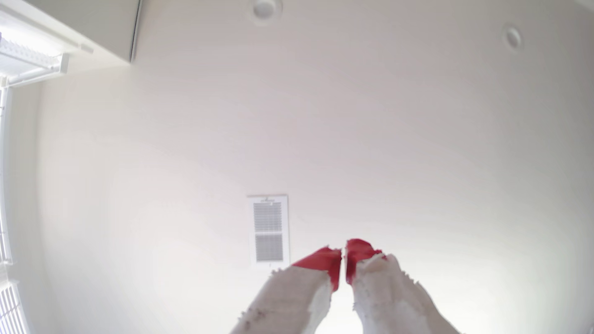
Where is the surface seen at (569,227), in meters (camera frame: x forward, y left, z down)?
(0.509, -0.448, 0.093)

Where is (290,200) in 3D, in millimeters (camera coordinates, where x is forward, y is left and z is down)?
(472, 27, 32)

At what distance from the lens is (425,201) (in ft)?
1.591

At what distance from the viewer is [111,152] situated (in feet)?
1.480

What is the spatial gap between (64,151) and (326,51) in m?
0.400

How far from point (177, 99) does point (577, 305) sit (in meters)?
0.793

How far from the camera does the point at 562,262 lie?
0.513 m

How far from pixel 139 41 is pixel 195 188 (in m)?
0.219

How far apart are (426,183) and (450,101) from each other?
117mm

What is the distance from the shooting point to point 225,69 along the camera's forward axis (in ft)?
1.489

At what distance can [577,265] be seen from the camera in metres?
0.518

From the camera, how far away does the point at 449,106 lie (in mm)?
477

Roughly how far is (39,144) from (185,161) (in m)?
0.267

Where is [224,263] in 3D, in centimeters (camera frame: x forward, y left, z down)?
(47.1, 11.2, 11.5)

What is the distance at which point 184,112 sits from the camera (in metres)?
0.455

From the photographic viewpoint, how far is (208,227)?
1.532 feet

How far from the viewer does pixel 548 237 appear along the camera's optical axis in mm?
506

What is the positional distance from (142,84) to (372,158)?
12.44 inches
